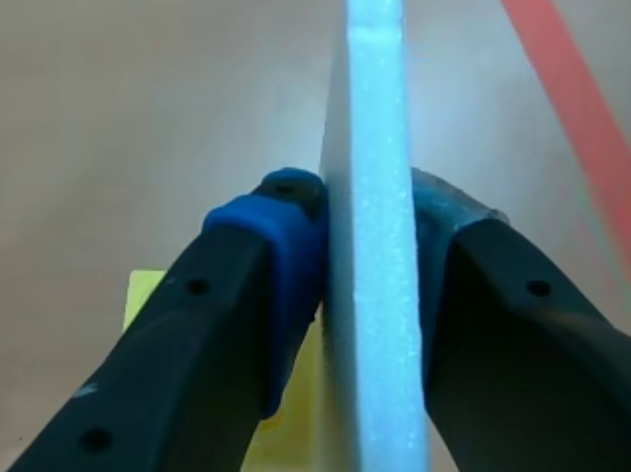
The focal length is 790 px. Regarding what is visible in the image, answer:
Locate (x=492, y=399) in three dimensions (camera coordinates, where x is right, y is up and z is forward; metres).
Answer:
(0.021, -0.019, 0.095)

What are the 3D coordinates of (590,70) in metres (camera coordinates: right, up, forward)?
(0.096, 0.058, 0.275)

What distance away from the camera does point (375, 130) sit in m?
0.087

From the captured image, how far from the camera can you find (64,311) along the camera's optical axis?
0.219 metres

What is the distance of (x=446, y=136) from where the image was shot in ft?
0.842

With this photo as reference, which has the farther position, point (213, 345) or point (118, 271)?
point (118, 271)

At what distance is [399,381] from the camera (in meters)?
0.076

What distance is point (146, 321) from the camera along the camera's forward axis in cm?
8.4

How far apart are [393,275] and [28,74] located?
0.202 m

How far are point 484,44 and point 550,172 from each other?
0.052 metres

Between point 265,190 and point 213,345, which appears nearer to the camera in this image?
point 213,345

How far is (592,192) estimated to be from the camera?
255 millimetres

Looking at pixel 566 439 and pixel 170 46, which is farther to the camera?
pixel 170 46

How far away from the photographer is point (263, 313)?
0.103 meters

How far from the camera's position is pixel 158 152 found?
0.791 feet

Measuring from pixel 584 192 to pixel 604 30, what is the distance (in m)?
0.069

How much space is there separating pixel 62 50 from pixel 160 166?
54 millimetres
